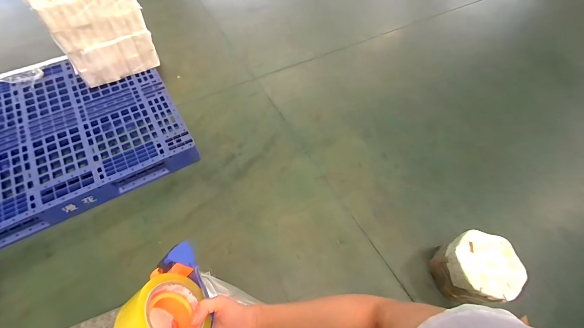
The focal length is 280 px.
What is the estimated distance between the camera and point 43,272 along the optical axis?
123.8cm

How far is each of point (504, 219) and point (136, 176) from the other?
1.897m

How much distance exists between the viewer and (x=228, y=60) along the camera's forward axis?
7.006ft

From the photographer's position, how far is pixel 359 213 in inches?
58.12

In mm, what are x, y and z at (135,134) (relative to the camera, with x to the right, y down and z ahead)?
(-900, -168, 1592)

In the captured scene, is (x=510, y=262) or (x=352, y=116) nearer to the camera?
(x=510, y=262)

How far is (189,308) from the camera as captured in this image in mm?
394

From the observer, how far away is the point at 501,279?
1.028 meters

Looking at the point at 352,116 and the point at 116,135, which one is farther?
the point at 352,116

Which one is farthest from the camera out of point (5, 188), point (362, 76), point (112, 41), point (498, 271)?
point (362, 76)

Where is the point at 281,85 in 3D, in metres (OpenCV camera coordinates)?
(-0.076, -0.568, 2.003)

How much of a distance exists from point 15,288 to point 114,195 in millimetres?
524

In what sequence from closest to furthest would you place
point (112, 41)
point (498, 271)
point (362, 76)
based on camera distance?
point (498, 271)
point (112, 41)
point (362, 76)

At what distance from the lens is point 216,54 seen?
2190mm

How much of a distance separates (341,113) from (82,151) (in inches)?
61.99

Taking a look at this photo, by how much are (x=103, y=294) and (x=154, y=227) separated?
0.345 meters

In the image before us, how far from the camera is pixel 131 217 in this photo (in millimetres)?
1436

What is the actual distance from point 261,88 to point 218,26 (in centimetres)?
86.2

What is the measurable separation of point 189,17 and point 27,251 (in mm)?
2078

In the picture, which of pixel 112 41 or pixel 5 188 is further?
pixel 112 41

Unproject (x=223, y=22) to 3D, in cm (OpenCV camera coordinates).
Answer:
(-58.5, -121.7, 238.6)

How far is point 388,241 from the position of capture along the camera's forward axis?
1399mm

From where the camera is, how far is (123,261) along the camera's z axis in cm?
132.3
